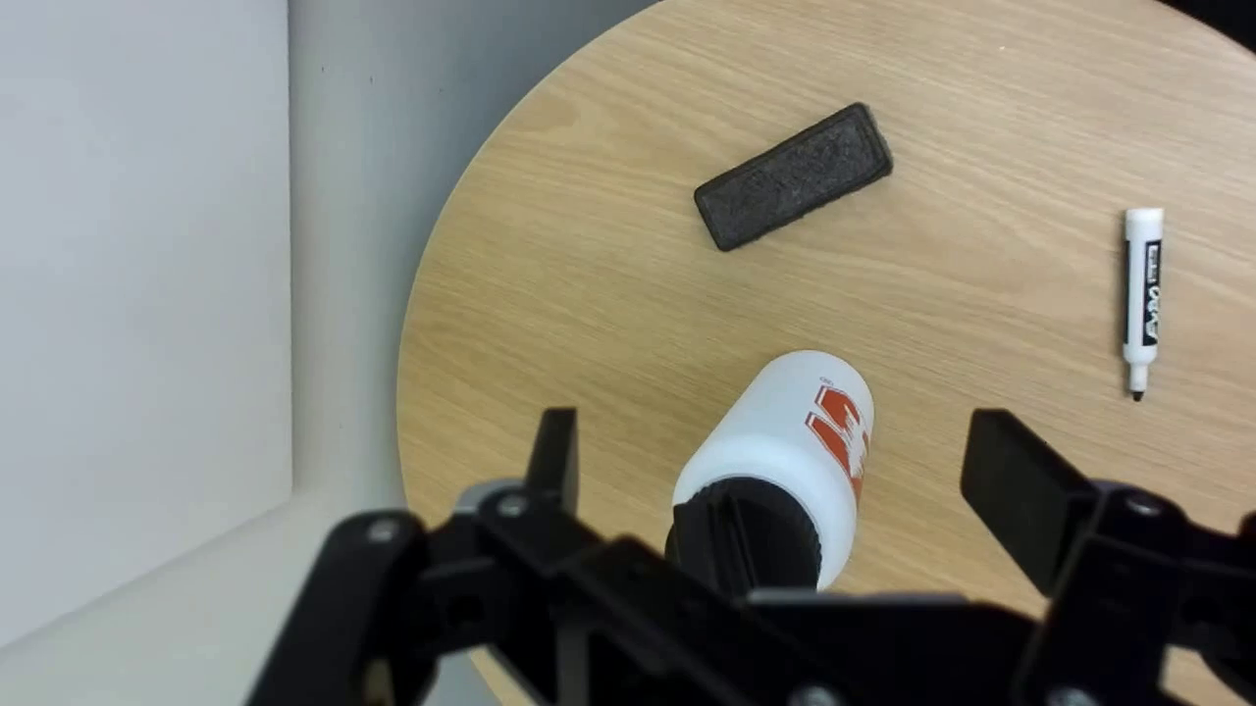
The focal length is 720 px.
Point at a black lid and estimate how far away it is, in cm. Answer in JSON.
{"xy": [743, 540], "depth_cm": 30.2}
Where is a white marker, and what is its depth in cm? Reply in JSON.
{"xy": [1144, 219], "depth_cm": 41.9}
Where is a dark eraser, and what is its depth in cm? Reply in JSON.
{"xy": [830, 160], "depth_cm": 46.1}
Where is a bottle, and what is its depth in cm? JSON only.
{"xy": [765, 498], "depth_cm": 31.3}
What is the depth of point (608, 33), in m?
0.516
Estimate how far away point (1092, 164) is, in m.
0.434
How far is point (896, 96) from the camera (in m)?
0.463
